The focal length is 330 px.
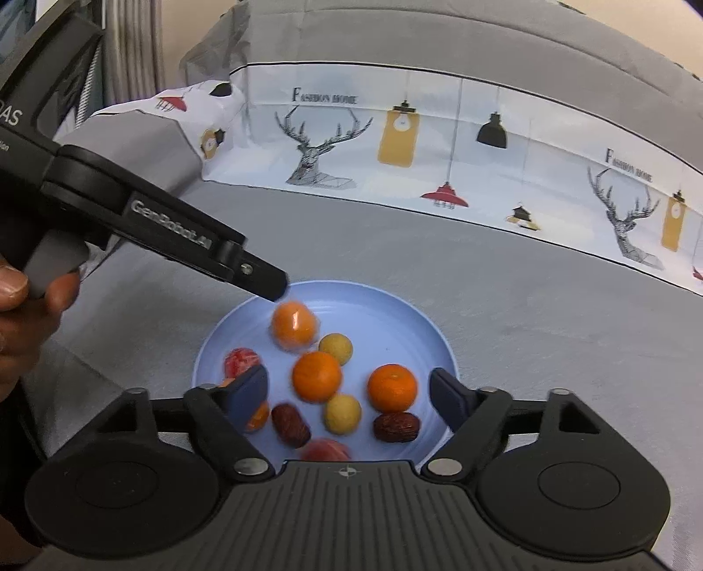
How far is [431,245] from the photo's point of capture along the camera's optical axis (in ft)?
1.37

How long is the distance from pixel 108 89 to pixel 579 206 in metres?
1.21

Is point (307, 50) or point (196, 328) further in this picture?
point (307, 50)

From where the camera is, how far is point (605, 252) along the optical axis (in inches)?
17.12

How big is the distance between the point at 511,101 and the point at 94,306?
0.71 metres

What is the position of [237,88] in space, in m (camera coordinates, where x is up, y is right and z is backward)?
(0.446, -0.239, -0.583)

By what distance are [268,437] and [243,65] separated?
71.1cm

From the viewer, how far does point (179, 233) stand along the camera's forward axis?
0.12 metres

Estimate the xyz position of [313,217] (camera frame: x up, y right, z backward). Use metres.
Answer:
(0.112, -0.049, -0.464)

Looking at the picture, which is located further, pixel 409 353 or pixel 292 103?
pixel 292 103

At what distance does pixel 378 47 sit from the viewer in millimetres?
487

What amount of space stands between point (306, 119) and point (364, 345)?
1.640ft

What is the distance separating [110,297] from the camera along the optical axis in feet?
1.03

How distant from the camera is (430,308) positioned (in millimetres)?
326

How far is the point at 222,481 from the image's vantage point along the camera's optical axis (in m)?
0.06

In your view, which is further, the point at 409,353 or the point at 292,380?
the point at 409,353

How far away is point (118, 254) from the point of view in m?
0.38
